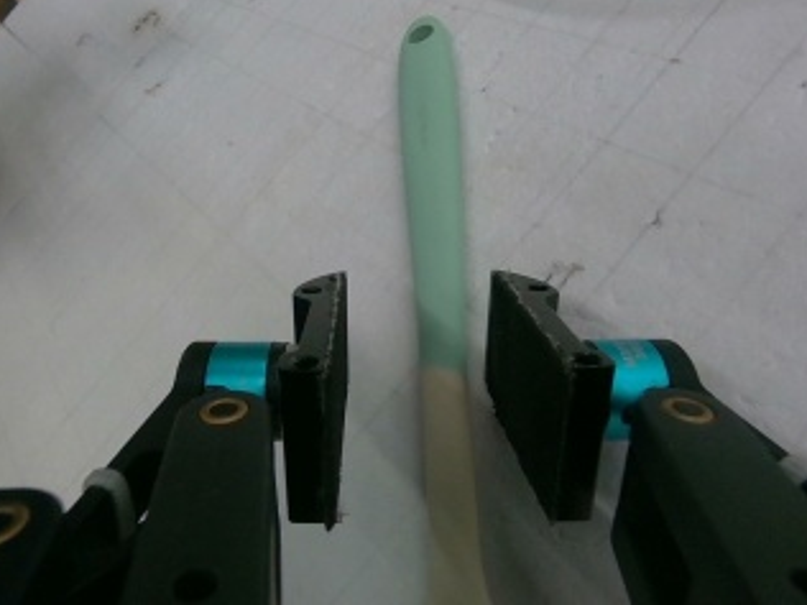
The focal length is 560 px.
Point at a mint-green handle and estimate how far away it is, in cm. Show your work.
Position in the image: (427, 103)
Edge pixels: (406, 194), (459, 191)
Apparent span = sqrt((459 - 406)^2 + (194 - 191)^2) = 53 px
Physical span: about 1.3 cm
Depth = focal length * physical span / apparent span = 560 * 1.3 / 53 = 13.7 cm
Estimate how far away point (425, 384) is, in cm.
11.4
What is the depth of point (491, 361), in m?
0.095
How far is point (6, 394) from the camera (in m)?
0.187
